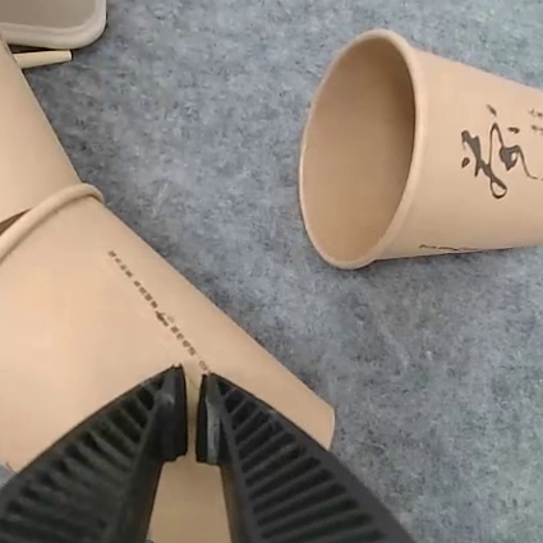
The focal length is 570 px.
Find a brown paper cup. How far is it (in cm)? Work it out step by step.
Pixel: (433, 153)
Edge pixels: (422, 254), (489, 75)
Span in the image = √((489 − 422)² + (254 − 75)²) = 191 px
Real span ≈ 5.5 cm
Distance = focal length × real span / span in the image = 570 × 5.5 / 191 = 16.4 cm
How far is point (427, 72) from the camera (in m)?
0.150
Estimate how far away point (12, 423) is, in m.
0.124
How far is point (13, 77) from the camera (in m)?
0.146
